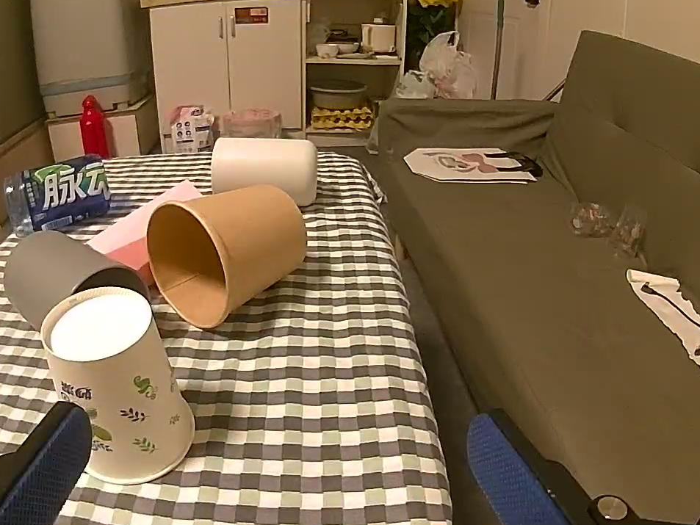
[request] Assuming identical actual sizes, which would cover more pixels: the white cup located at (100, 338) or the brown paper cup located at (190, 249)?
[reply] the white cup
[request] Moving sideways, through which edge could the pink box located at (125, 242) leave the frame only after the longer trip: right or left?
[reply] right
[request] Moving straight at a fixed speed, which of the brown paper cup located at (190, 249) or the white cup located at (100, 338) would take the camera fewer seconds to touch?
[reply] the white cup
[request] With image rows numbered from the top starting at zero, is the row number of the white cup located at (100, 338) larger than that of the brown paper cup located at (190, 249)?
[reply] yes
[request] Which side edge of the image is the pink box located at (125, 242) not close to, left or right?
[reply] right
